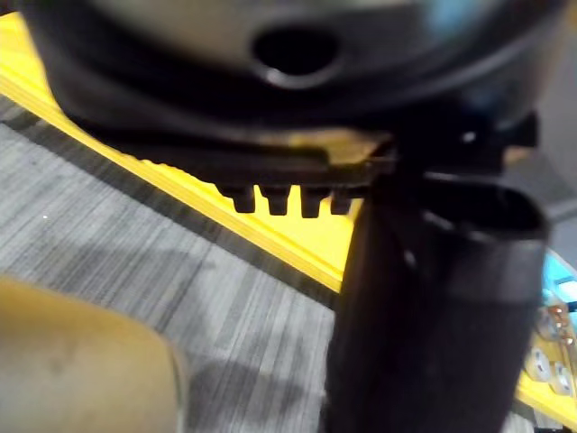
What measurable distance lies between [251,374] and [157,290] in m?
0.28

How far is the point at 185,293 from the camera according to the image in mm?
596

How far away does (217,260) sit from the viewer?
65.9cm

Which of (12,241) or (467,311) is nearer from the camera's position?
(467,311)

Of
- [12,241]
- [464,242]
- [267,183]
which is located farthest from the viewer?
[12,241]

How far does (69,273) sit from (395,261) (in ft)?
2.13

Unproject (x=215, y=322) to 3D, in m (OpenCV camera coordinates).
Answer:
(-0.191, 0.203, 0.605)

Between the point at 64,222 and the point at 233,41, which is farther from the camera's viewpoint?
the point at 64,222

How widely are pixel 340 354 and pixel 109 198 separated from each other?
0.68 m

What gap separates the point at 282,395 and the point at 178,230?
45.6 cm

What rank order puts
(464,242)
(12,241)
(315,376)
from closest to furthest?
(464,242) < (12,241) < (315,376)

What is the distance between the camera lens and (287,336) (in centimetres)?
68.4

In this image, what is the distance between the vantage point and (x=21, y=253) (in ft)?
1.58

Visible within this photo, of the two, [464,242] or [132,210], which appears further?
[132,210]

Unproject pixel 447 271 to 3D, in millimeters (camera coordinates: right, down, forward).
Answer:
(23, 6, 42)

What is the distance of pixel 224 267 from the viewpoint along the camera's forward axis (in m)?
0.66

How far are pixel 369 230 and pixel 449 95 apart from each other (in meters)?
0.03

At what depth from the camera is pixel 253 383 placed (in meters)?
0.60

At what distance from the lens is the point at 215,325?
60.5 centimetres

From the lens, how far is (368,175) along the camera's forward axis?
62 millimetres

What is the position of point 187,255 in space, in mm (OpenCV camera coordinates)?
(-261, 55, 626)

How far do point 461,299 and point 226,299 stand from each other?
64.5 cm

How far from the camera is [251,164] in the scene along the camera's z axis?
0.204 ft
